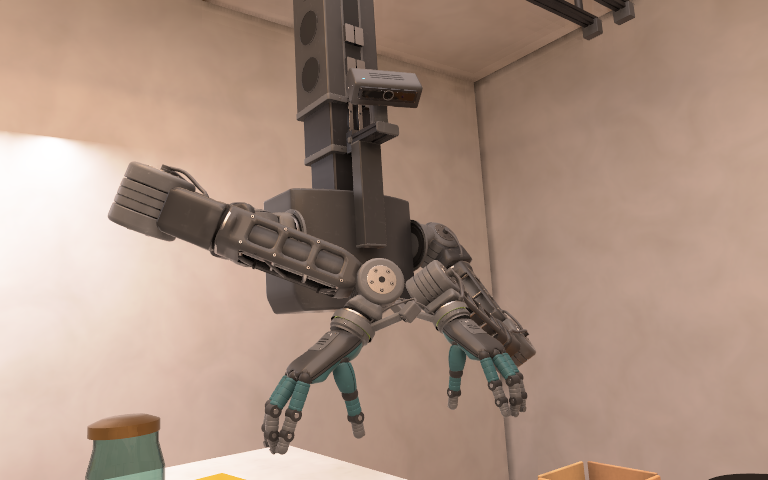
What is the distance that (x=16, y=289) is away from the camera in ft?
7.875

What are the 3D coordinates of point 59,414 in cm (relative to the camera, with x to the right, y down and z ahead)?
(-141.5, 76.1, 242.3)

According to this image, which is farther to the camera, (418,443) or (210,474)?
(418,443)

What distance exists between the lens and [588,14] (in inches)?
89.09

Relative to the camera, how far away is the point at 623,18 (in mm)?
2178

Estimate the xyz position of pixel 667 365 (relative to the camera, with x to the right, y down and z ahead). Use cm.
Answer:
(160.9, 71.2, 315.4)

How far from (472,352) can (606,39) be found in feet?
10.882

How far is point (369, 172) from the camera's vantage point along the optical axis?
123.4 centimetres

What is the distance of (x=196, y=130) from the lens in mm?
2998

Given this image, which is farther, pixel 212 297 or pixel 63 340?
pixel 212 297

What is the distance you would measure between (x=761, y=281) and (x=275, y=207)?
8.742ft

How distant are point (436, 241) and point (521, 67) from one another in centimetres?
312.4

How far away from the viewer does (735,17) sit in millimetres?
2947

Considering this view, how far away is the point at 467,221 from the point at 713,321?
68.45 inches

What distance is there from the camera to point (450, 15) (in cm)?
344.8

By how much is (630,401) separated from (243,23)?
321.2 centimetres

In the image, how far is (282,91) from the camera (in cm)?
336.2

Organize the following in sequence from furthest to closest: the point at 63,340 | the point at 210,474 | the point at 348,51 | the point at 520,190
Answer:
the point at 520,190 > the point at 63,340 > the point at 210,474 > the point at 348,51

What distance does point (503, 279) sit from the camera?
4.141 metres

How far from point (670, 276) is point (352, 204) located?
8.470ft

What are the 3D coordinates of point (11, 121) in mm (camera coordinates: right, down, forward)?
(-1668, -531, 2487)

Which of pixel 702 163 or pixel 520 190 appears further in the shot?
pixel 520 190

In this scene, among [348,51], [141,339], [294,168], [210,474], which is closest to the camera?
[348,51]
